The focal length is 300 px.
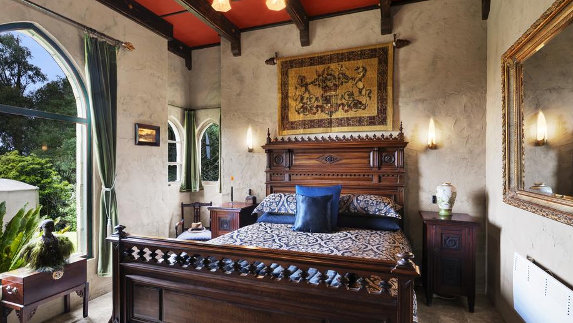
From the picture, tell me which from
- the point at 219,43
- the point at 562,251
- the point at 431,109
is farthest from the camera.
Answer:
the point at 219,43

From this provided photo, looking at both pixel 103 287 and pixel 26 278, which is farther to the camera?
pixel 103 287

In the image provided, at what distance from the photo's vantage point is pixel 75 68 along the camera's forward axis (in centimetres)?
322

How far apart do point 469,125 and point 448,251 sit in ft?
4.92

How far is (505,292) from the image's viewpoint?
9.29 feet

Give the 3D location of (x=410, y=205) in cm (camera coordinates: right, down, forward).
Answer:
(155, 53, 374)

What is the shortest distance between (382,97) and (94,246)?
383cm

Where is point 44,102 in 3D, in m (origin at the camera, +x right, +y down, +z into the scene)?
(-2.44, -0.60, 3.02)

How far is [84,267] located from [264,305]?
2.22 meters

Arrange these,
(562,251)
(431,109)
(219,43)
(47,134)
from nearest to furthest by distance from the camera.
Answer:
(562,251)
(47,134)
(431,109)
(219,43)

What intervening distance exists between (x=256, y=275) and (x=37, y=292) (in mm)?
2089

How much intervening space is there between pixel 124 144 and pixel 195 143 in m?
1.89

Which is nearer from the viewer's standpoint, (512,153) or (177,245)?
(177,245)

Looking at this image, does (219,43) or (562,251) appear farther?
(219,43)

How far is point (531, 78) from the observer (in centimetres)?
223

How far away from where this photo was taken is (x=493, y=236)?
10.4 feet

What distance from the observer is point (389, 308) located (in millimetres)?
1483

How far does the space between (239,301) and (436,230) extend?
7.42 feet

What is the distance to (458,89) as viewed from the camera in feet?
11.6

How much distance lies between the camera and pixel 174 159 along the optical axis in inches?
218

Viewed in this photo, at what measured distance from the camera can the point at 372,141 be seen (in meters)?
3.71

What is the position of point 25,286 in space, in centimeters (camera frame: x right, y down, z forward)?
(-209, 99, 249)

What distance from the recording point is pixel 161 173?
4341mm
